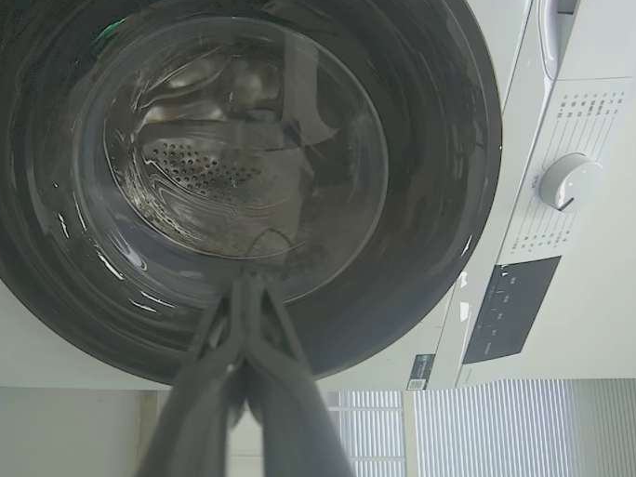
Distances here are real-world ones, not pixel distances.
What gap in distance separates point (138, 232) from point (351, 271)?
244 mm

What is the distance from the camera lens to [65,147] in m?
0.412

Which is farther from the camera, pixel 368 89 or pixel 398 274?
pixel 398 274

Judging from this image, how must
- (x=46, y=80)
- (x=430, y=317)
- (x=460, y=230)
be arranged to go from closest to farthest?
1. (x=46, y=80)
2. (x=460, y=230)
3. (x=430, y=317)

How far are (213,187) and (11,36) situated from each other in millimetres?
224

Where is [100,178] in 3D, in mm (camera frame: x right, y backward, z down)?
(-228, -458, -63)

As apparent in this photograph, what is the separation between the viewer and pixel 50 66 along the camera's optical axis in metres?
0.357

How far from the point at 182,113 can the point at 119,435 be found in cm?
142.8

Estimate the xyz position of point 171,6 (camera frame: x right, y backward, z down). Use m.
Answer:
(-0.119, -0.364, -0.188)

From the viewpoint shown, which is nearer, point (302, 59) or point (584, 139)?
point (302, 59)

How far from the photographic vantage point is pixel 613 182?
0.523m

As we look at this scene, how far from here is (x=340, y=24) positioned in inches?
14.77

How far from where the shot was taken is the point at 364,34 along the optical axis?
0.376 m

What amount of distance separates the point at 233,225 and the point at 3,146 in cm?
23.8

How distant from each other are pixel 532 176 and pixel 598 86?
96 millimetres

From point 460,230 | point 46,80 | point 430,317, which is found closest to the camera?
point 46,80

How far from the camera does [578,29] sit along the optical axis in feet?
1.372

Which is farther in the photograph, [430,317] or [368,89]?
[430,317]

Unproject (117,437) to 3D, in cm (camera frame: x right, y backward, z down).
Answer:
(-68.6, -146.4, 68.4)

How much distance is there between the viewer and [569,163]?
1.576ft

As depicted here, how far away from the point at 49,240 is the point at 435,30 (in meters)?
0.396

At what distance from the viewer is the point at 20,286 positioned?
1.420ft

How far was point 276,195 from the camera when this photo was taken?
0.489 m
